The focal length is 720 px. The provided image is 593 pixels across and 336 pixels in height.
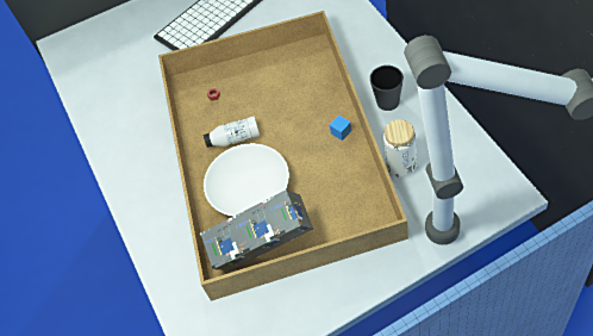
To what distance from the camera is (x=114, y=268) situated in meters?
2.341

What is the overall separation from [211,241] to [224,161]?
225 millimetres

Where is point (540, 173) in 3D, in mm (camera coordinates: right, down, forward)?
(685, 17, 1989)

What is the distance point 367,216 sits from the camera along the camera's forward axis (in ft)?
4.822

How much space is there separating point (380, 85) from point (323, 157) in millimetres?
214

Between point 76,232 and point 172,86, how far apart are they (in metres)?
0.905

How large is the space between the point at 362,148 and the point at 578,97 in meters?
0.618

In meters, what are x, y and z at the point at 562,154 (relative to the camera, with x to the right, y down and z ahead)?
(0.687, -0.034, 1.818)

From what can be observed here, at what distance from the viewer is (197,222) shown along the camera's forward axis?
1.500m

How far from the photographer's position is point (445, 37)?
2.123 m

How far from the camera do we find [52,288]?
2.335 m

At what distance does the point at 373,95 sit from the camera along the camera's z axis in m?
1.639

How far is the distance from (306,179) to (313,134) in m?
0.117

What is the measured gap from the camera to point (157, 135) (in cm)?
166.6

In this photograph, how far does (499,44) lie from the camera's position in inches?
72.54

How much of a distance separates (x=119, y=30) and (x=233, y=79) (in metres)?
0.363

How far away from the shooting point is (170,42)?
5.897ft

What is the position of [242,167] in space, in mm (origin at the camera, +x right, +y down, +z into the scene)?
(-115, -2, 1569)
